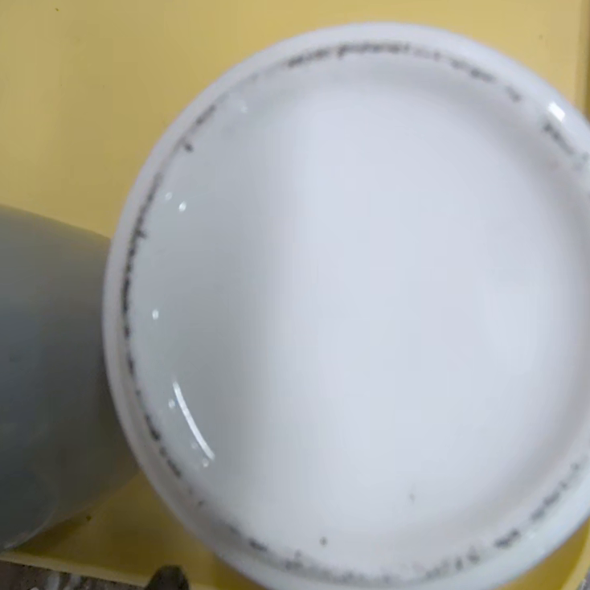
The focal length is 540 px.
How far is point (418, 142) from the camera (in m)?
0.08
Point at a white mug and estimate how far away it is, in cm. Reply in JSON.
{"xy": [381, 306], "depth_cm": 7.6}
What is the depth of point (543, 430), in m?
0.07
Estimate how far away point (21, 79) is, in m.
0.18
